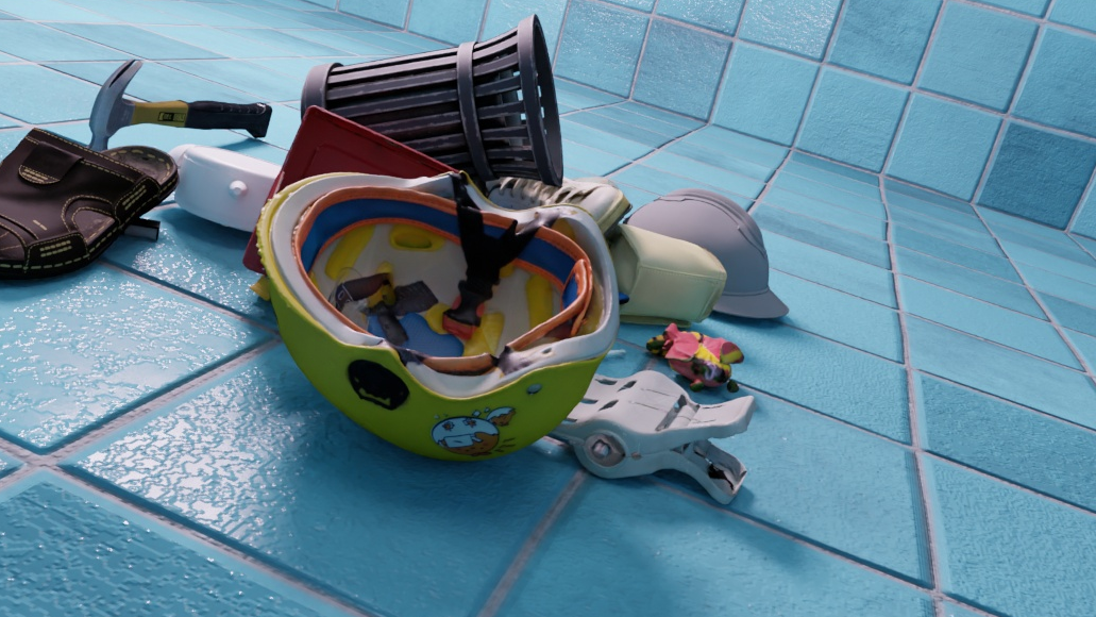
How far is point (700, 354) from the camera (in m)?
0.877
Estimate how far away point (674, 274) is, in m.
0.986
